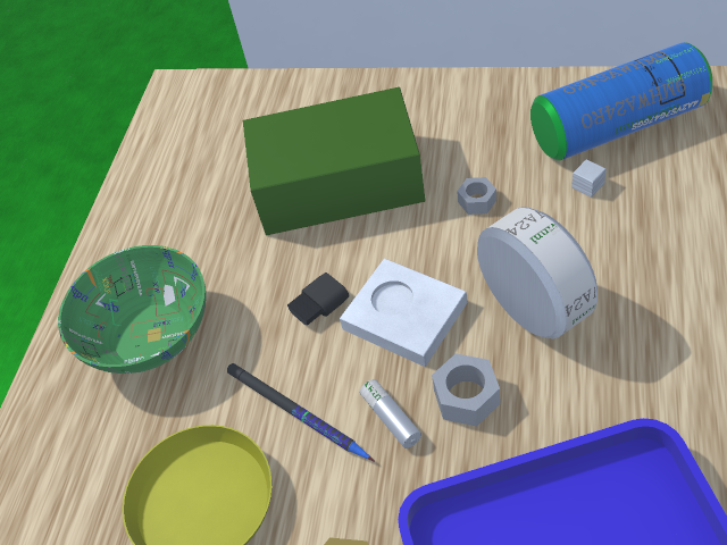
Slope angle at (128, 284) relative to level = 53 deg
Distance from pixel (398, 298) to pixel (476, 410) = 4 in
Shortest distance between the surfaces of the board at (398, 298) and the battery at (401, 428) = 1 in
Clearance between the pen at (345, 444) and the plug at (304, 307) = 2 in
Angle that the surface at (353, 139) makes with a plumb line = 90 deg
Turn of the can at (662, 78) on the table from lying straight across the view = 21 deg
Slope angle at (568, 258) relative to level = 35 deg
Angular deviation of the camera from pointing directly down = 39 deg
